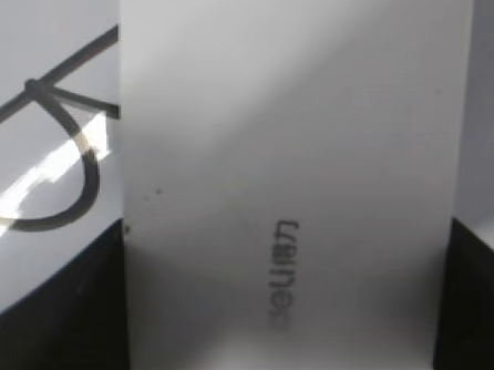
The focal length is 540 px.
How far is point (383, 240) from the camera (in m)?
0.102
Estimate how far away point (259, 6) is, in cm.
9.3
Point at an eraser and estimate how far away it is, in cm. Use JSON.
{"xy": [295, 134], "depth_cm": 9.8}
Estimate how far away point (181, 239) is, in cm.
10.2
